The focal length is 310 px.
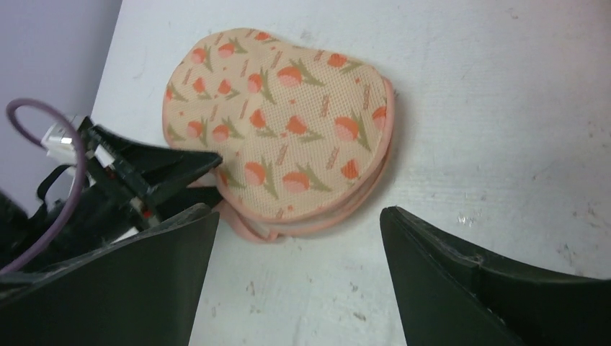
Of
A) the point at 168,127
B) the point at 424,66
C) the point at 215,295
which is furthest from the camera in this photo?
the point at 168,127

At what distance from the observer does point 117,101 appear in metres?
0.569

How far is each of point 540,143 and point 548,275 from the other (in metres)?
0.208

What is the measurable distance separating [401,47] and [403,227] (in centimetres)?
24.0

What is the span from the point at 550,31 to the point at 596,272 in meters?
0.179

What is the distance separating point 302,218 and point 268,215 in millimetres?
36

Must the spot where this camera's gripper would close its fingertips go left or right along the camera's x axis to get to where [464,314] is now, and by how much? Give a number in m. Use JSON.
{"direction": "right", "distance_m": 0.042}

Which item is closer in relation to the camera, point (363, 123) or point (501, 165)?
point (501, 165)

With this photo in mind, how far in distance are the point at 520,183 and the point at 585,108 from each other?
0.067 meters

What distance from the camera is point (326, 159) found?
0.293 metres

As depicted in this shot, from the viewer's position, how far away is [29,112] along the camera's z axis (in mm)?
564

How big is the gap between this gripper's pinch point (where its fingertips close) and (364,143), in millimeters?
144

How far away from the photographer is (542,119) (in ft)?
0.757

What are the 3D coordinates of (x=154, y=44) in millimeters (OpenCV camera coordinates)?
(-261, -225, 544)

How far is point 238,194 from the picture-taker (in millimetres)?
322

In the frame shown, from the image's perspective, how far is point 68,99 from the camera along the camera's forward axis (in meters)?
0.612

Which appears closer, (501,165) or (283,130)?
(501,165)

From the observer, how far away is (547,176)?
0.222 metres

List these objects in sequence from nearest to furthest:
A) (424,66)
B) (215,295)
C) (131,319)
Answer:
1. (131,319)
2. (424,66)
3. (215,295)

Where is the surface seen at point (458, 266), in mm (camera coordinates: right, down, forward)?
(39, 24, 78)

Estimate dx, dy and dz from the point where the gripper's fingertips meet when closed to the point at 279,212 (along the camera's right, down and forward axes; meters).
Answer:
(-0.020, 0.019, 0.148)

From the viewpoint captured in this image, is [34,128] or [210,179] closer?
[210,179]

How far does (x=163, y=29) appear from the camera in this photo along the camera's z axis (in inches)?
21.33

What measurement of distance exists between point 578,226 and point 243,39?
37.2 centimetres

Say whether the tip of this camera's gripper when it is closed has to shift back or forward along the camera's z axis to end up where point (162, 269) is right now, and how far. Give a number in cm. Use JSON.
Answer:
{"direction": "back", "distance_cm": 5.5}

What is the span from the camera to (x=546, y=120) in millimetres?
230

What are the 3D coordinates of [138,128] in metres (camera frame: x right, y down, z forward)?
(-0.271, -0.072, 0.512)
